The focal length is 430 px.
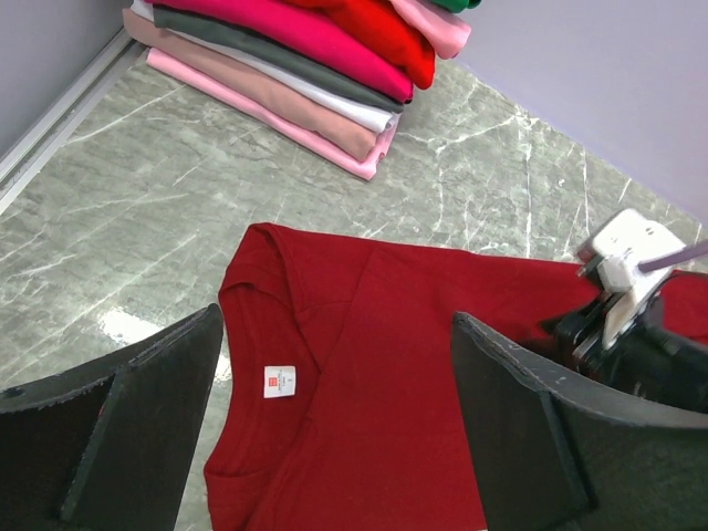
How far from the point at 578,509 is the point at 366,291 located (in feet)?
1.139

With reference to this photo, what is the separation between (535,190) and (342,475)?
0.421m

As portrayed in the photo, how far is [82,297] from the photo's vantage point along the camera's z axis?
1.084 ft

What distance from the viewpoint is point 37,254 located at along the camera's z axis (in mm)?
329

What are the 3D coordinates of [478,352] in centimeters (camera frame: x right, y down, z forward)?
(3.4, 2.3, 11.6)

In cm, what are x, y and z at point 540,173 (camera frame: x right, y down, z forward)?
(25.1, -12.7, 57.5)

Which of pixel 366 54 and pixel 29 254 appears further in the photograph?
pixel 366 54

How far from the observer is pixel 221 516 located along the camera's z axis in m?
0.307

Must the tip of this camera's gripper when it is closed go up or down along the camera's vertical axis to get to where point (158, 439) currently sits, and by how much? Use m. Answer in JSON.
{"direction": "down", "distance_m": 0.023}

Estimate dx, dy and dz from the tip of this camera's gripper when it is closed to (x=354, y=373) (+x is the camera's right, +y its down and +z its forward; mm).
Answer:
(8, 75, 232)

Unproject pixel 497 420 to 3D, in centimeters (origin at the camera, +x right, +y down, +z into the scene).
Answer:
(3.4, 3.6, 10.1)

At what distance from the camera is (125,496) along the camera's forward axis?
88 mm

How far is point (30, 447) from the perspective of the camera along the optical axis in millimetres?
62

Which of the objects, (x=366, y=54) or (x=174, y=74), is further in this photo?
(x=174, y=74)

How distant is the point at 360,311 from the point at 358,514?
168 mm

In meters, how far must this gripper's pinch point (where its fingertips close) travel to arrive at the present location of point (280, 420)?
0.230

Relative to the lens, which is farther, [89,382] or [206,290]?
[206,290]

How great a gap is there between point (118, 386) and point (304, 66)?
0.366m

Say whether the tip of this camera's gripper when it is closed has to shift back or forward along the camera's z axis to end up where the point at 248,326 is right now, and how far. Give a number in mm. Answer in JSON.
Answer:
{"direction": "forward", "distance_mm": 213}

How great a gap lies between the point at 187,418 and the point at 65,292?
27.2cm

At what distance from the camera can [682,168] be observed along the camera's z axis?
613 mm

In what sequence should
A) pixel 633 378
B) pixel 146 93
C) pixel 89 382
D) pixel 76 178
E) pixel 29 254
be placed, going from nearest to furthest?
pixel 89 382 → pixel 633 378 → pixel 29 254 → pixel 76 178 → pixel 146 93

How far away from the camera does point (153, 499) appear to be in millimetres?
100

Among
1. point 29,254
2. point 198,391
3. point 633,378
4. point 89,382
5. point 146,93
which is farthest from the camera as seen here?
point 146,93

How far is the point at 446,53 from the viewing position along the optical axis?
0.385m

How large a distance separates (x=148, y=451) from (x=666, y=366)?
30.6cm

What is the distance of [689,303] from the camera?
56.7 cm
